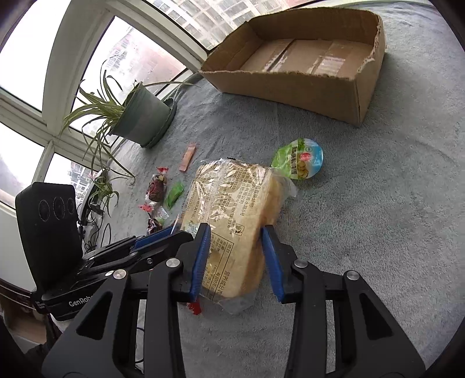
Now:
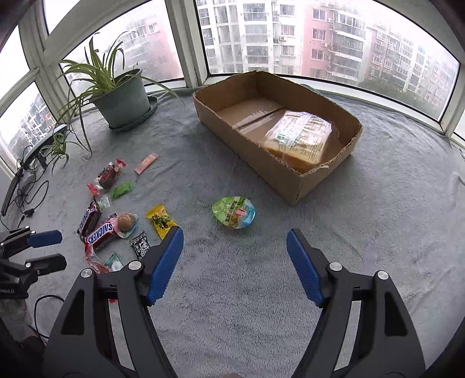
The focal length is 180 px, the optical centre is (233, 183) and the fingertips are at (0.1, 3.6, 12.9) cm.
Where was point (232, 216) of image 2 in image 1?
[298, 164]
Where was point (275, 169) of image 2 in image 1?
[320, 91]
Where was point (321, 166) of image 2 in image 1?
[366, 61]
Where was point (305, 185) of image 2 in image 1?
[361, 91]
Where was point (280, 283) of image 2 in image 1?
[383, 227]
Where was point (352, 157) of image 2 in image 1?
[390, 54]
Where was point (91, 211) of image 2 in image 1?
[150, 229]
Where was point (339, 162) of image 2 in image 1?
[381, 59]
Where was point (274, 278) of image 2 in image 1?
[374, 223]
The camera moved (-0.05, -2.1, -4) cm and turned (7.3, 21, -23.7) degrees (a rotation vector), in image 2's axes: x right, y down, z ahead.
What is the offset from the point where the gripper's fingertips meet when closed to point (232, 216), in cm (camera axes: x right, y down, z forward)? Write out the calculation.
Match in image 1: (298, 164)
Lens distortion: small
Corrected for the turn = (298, 164) rotated by (-7.3, -21, 23.7) degrees = (229, 200)
Disparity in y = 200 - 216 = -16 px
Pixels from centre = 200 - 183 = 17 px
Depth = (focal length * move down - pixels from centre * move ahead) / disparity = (180 * (-2.1) - 17 * (-4)) / (-16) = (-378 - (-68)) / (-16) = -310 / (-16) = 19.4 cm
Right of the camera = (x - centre x) * depth / focal length = (232 - 233) * 19.4 / 180 = -0.1 cm
Down from the camera = (y - centre y) * depth / focal length = (216 - 183) * 19.4 / 180 = 3.6 cm
From the fingertips = (right, down, depth) - fingertips = (-0.1, 3.6, 19.4) - (0.1, 3.6, 12.9) = (-0.2, 0.0, 6.5) cm
Between the fingers? no
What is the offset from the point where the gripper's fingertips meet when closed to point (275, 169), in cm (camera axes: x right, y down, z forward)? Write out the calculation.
Match in image 1: (320, 91)
Lens distortion: too large to triangulate
Depth ≈ 19.4 cm
Right of the camera ≈ 4.7 cm
Down from the camera ≈ -1.6 cm
From the fingertips = (right, down, depth) - fingertips = (4.7, -1.6, 19.4) - (0.1, 3.6, 12.9) = (4.6, -5.2, 6.5) cm
Between the fingers? no
